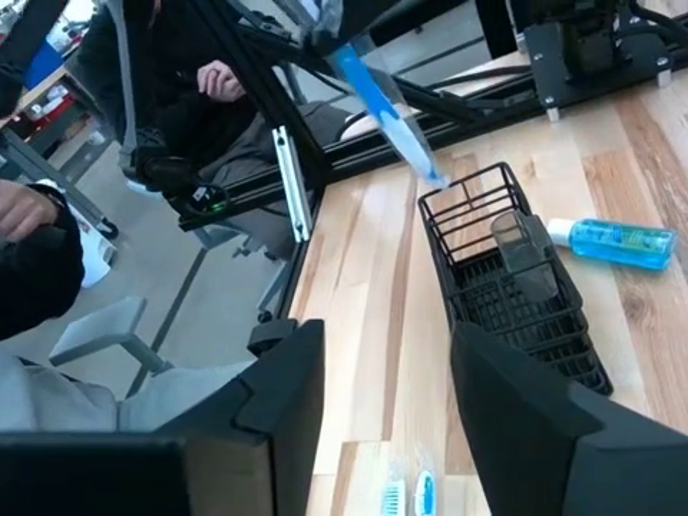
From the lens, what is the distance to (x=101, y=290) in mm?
2856

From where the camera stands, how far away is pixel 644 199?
39.3cm

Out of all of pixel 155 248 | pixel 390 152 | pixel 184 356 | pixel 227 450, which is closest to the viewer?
pixel 227 450

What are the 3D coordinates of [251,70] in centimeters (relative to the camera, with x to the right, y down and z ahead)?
(-11.0, -22.3, 55.2)

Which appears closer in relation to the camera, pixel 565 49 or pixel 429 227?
pixel 429 227

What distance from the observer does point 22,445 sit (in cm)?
3.5

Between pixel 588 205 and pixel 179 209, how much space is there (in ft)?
1.967

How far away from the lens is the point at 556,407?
0.064 meters

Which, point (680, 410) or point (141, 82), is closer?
point (680, 410)

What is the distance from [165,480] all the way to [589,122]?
0.555m

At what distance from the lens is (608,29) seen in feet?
1.554

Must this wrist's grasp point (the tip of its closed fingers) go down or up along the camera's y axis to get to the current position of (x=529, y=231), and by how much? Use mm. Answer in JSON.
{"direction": "up", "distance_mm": 37}

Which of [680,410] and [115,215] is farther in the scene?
[115,215]

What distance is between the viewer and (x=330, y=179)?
2.182 ft

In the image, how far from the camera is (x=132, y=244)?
3.088 metres

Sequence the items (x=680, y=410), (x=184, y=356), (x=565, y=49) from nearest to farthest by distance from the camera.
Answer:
1. (x=680, y=410)
2. (x=565, y=49)
3. (x=184, y=356)

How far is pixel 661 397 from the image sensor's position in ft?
0.946

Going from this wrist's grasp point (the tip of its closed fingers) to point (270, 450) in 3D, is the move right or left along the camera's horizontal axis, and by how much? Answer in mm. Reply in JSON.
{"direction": "left", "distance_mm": 20}

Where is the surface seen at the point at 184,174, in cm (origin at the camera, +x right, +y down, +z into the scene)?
(-25.1, -13.2, 72.7)

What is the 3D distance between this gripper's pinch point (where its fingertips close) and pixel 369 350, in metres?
0.327

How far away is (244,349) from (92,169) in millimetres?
2980

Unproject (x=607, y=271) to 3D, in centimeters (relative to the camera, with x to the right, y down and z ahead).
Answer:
(20.8, 1.1, 36.5)

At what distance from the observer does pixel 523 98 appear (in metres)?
0.538

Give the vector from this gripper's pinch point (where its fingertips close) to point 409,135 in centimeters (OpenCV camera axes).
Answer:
(2.9, -9.4, 17.4)

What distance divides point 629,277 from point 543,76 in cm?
29.4

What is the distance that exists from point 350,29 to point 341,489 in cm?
31.6

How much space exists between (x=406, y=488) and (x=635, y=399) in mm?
164
